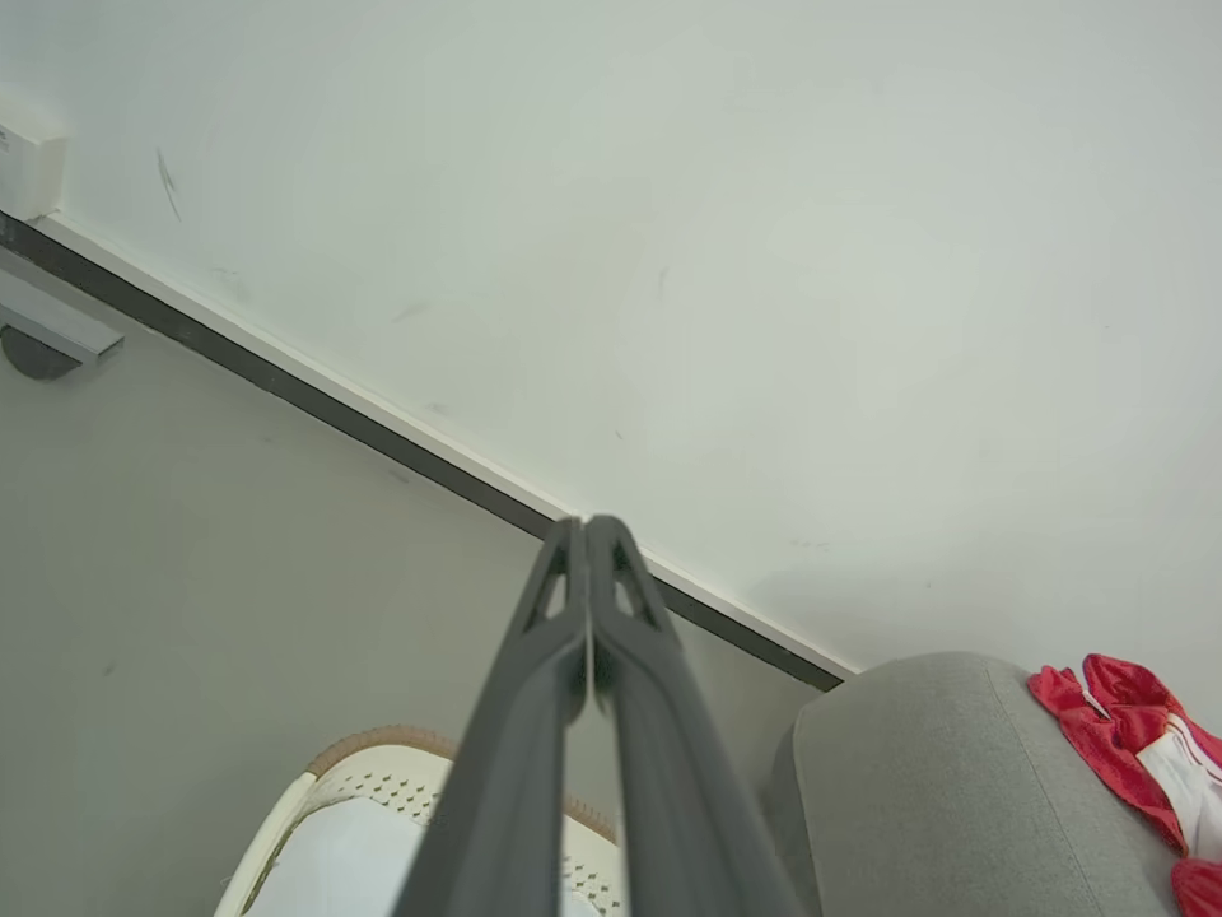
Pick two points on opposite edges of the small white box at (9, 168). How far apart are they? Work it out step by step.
True size ≈ 10.6 cm
Edge pixels: (4, 211), (18, 98)
Size in the image = √((18 - 4)² + (211 - 98)²) = 114 px
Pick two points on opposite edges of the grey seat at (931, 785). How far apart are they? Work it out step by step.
True size ≈ 30.4 cm
Edge pixels: (770, 785), (1101, 785)
Size in the image = 1101 - 770 = 331 px
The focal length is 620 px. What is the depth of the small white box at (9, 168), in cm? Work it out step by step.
Depth = focal length × true size / size in the image = 620 × 10.6 / 114 = 57.6 cm
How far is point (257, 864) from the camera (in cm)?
29.7
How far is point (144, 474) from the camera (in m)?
0.584
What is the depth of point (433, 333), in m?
0.680
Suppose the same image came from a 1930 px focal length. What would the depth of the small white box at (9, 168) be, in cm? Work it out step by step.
Depth = focal length × true size / size in the image = 1930 × 10.6 / 114 = 179.5 cm
